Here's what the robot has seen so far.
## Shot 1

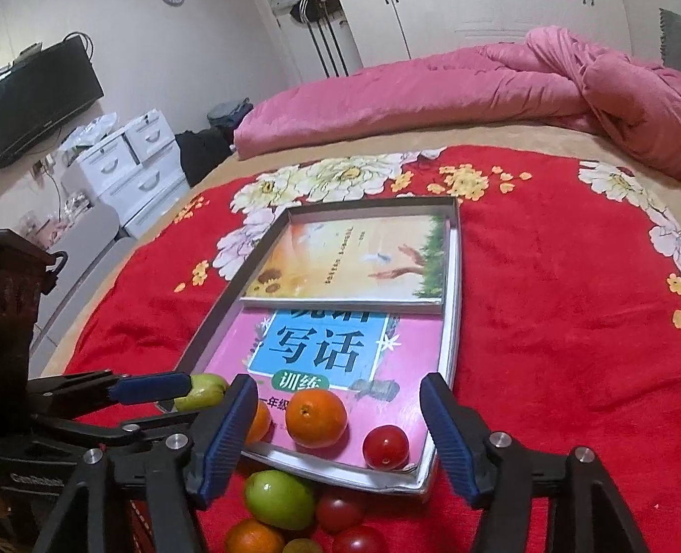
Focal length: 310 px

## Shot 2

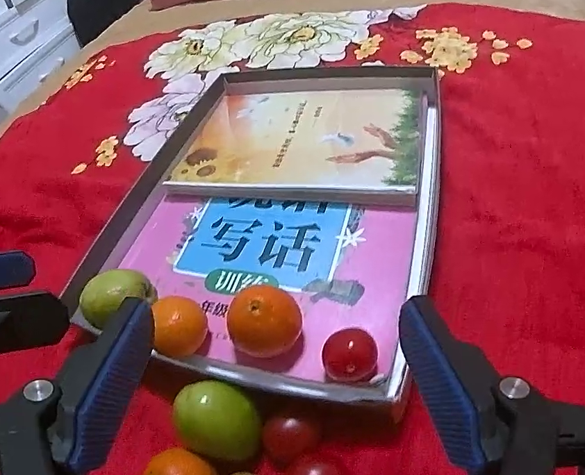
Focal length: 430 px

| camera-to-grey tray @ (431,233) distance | 9.3 inches |
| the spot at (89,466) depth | 2.7 inches |
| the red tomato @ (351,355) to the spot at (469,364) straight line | 4.7 inches |
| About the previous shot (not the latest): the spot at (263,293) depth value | 12.4 inches |
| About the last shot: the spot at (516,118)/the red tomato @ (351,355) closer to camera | the red tomato @ (351,355) |
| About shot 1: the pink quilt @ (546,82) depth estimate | 18.5 inches |
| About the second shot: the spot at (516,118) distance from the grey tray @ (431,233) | 6.4 inches |
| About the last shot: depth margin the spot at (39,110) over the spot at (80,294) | 10.6 inches |
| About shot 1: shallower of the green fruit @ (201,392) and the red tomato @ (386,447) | the red tomato |
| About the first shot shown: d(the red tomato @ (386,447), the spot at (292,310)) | 6.9 inches |
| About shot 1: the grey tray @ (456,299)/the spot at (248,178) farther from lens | the spot at (248,178) |
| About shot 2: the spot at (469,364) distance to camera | 3.5 inches |
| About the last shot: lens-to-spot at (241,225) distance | 12.3 inches |
